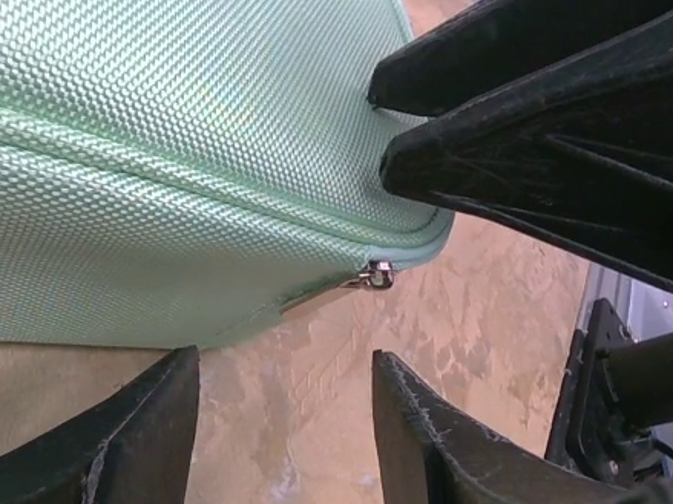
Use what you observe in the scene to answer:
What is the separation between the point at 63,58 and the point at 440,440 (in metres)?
0.085

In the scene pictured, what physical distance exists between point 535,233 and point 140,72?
0.309 ft

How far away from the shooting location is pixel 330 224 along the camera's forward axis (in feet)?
0.451

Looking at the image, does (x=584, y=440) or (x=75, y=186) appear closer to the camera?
(x=75, y=186)

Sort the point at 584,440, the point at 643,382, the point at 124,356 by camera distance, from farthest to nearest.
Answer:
the point at 643,382, the point at 584,440, the point at 124,356

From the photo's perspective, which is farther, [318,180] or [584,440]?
[584,440]

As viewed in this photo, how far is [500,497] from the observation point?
6.5 cm

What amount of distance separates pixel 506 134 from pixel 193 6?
2.77 inches

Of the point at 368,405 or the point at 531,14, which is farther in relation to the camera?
the point at 368,405

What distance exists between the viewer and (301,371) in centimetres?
24.8

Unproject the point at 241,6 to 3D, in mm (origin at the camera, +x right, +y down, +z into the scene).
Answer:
(-22, -56, 138)

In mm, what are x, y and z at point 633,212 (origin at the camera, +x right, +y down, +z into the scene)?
(67, -9, 136)

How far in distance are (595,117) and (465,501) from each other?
0.281 ft

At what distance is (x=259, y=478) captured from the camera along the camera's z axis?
212 millimetres

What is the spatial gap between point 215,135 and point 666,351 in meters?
0.416

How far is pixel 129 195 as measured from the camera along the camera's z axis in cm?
10.6

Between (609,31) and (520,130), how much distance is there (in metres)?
0.056

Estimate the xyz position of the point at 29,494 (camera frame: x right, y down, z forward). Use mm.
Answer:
(-34, 27, 64)

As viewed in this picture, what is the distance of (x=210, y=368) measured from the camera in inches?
8.47

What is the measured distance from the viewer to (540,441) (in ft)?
1.238

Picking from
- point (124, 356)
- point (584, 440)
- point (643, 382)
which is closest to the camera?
point (124, 356)

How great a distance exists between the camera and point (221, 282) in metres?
0.146

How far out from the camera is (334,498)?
23.5 cm
